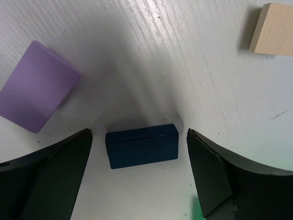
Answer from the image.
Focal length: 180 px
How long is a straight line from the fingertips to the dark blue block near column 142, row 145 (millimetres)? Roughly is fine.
around 11 mm
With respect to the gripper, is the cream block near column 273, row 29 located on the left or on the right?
right
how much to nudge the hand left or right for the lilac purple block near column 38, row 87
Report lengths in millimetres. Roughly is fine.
left 56 mm
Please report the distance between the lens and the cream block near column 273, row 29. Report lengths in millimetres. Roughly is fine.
around 115 mm
